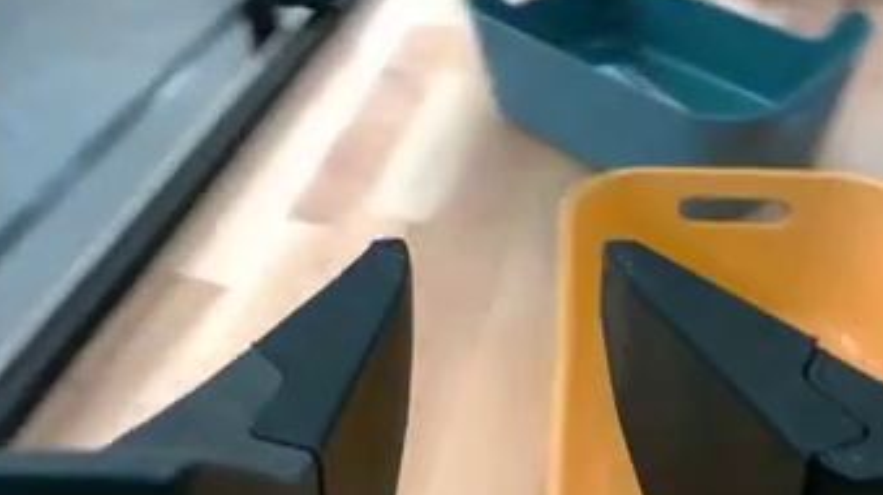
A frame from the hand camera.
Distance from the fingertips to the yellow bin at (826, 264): 12 in.
